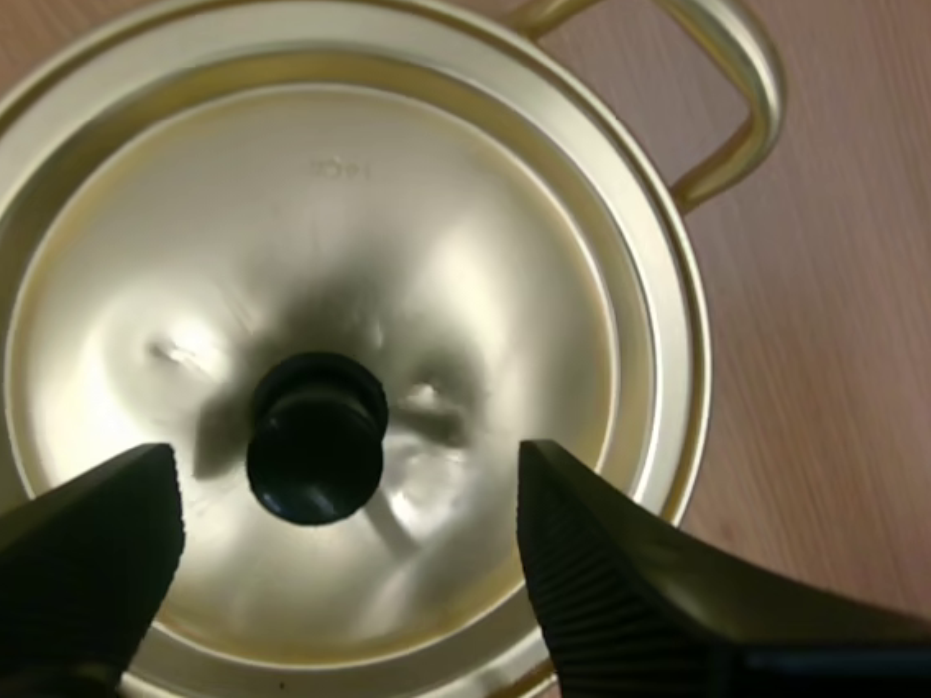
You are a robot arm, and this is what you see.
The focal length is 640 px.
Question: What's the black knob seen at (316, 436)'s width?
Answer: 2.3 cm

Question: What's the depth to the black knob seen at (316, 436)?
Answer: 11.1 cm

